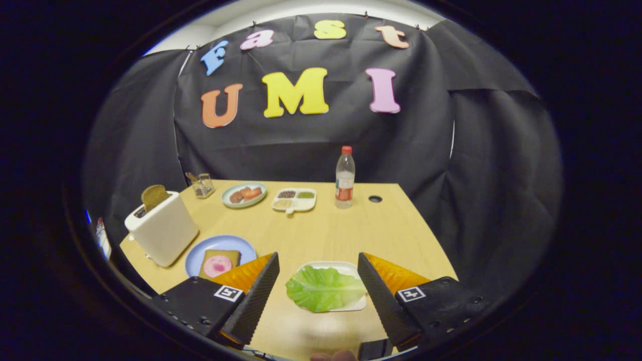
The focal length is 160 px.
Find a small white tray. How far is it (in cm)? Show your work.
Position in the image: (302, 204)
Edge pixels: (272, 201), (315, 201)
Apparent span = 315 − 272 = 43 px
Real span ≈ 16.2 cm
Distance = focal length × real span ÷ apparent span = 160 × 16.2 ÷ 43 = 60.3 cm
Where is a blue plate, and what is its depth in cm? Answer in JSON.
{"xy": [226, 242], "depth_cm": 35.3}
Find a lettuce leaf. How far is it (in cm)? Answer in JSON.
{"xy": [324, 290], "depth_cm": 22.6}
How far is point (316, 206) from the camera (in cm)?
56.4
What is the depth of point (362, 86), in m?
0.654
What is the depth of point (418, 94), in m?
0.616
